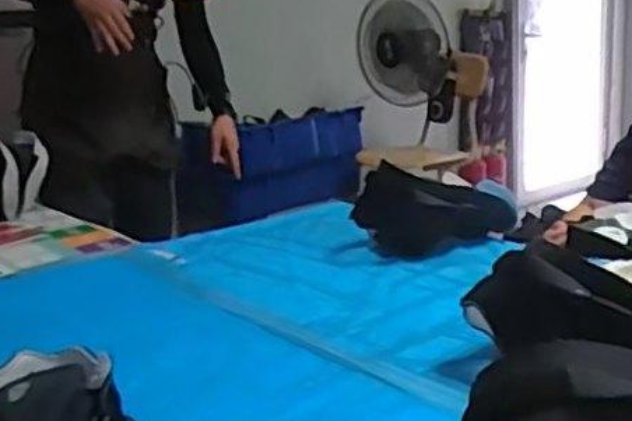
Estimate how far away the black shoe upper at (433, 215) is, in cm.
137.8
